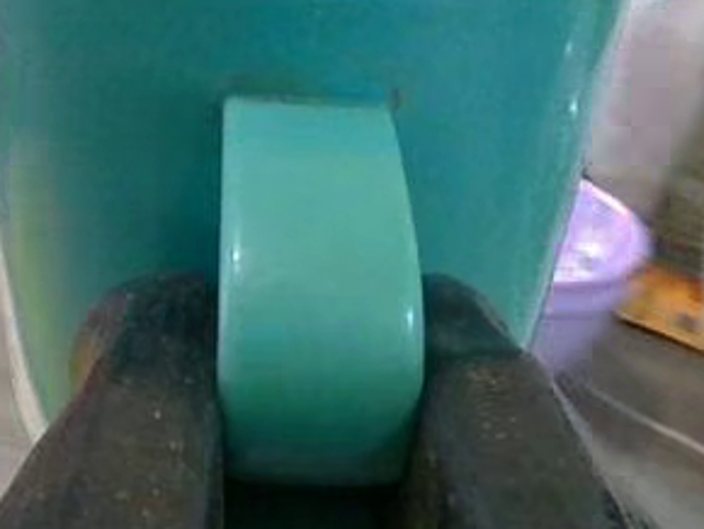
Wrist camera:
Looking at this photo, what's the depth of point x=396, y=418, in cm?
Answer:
I'd estimate 7.3 cm.
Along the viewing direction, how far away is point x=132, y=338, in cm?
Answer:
7.7 cm.
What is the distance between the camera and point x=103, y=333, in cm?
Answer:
8.1 cm from the camera.
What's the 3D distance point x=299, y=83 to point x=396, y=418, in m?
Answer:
Around 0.033 m, point to point.
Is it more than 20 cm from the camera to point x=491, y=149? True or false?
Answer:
false
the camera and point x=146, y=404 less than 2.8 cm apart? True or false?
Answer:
false
